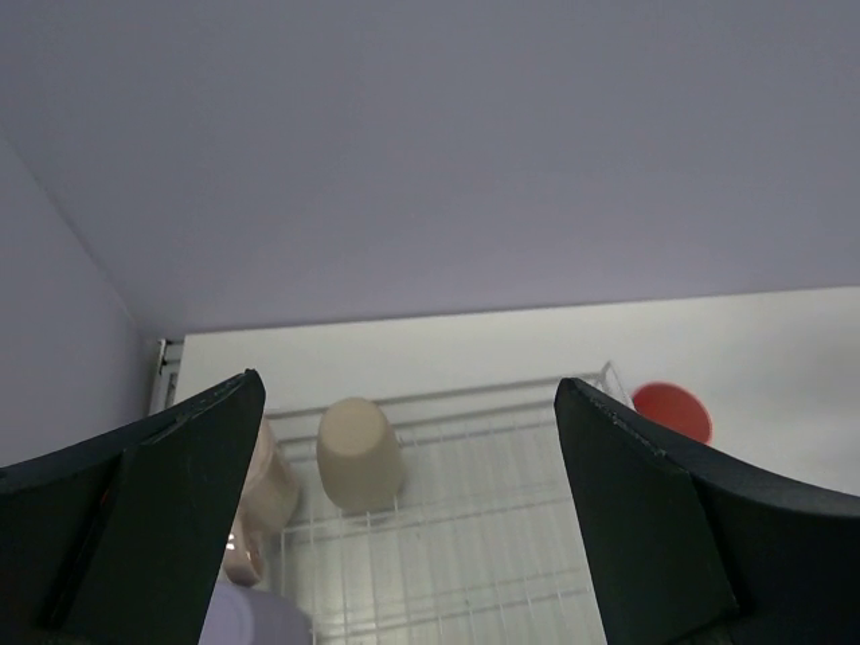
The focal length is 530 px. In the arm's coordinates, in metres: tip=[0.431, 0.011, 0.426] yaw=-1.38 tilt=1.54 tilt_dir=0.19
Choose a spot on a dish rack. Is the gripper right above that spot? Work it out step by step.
Dish rack: at (476, 554)
Where the gripper would land: (405, 624)
Gap right in the image: about 0.066 m
Gap up in the image: about 0.063 m
Image right, in the arm's axes = (cos(yaw), sin(yaw)) = (cos(-1.38), sin(-1.38)) = (0.190, -0.982)
Image up, in the arm's axes = (-sin(yaw), cos(yaw)) = (0.982, 0.190)
Move = gap right * image right + gap up * image up = 0.066 * (0.190, -0.982) + 0.063 * (0.982, 0.190) = (0.074, -0.053) m
Target = tip + move = (0.431, 0.011) + (0.074, -0.053) = (0.505, -0.042) m
Length of the move = sqrt(0.074^2 + (-0.053)^2) = 0.091 m
Lined up (within 0.02 m)? 0.091 >= 0.02, so no
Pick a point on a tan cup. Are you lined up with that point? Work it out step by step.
Tan cup: at (359, 460)
Where the gripper would land: (405, 624)
Gap right in the image: about -0.040 m
Gap up in the image: about 0.092 m
Image right, in the arm's axes = (cos(yaw), sin(yaw)) = (cos(-1.38), sin(-1.38)) = (0.190, -0.982)
Image up, in the arm's axes = (-sin(yaw), cos(yaw)) = (0.982, 0.190)
Move = gap right * image right + gap up * image up = -0.040 * (0.190, -0.982) + 0.092 * (0.982, 0.190) = (0.083, 0.057) m
Target = tip + move = (0.431, 0.011) + (0.083, 0.057) = (0.514, 0.068) m
Length of the move = sqrt(0.083^2 + 0.057^2) = 0.101 m
Lined up (within 0.02 m)? 0.101 >= 0.02, so no
